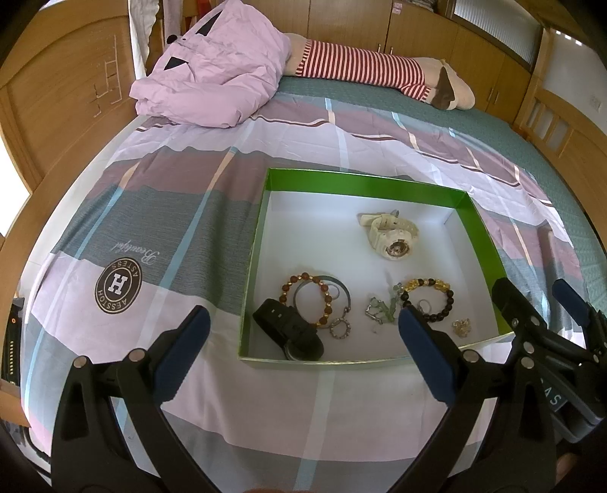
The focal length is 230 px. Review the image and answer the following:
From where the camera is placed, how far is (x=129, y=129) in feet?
1.496

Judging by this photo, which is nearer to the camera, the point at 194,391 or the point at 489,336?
the point at 194,391

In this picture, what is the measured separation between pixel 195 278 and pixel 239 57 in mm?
538

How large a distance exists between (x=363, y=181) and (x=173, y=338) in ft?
0.835

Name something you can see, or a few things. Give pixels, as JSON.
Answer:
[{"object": "dark bead bracelet", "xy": [436, 299]}]

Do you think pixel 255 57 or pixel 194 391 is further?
pixel 255 57

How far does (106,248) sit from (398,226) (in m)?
0.415

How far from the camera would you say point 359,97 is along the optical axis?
64.4 cm

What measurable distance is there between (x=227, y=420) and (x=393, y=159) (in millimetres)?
484

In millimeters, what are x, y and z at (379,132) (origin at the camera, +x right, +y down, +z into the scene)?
(175, -251, 481)

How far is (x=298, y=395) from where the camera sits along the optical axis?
184mm

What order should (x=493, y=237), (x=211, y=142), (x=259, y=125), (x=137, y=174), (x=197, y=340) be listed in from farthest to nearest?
(x=259, y=125) > (x=211, y=142) > (x=137, y=174) > (x=493, y=237) > (x=197, y=340)

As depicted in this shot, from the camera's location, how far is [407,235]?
0.828 ft

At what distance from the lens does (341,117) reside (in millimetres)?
512

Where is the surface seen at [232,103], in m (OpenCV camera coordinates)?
(-0.153, -0.295, 0.423)

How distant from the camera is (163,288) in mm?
235

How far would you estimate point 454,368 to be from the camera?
0.182 feet

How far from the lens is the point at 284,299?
237mm
